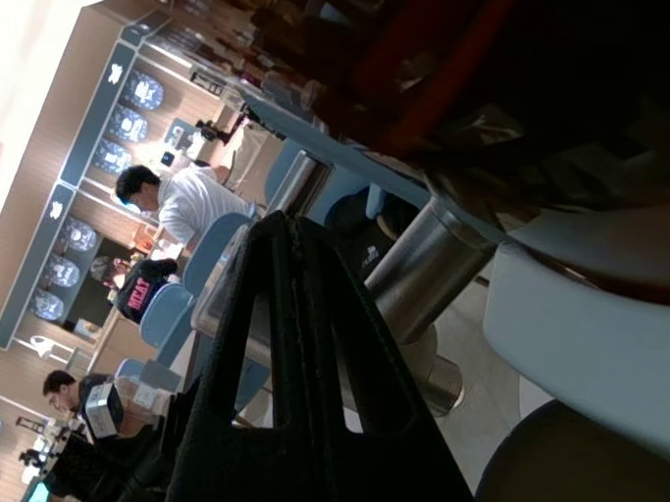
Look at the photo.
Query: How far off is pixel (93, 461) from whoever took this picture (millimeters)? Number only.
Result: 655
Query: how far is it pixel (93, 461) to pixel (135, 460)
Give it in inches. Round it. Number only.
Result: 2
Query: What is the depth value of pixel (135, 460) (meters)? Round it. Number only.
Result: 0.64
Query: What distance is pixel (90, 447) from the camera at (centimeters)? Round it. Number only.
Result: 66
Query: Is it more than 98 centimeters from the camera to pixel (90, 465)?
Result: No
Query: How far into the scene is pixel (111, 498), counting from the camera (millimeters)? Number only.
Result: 645
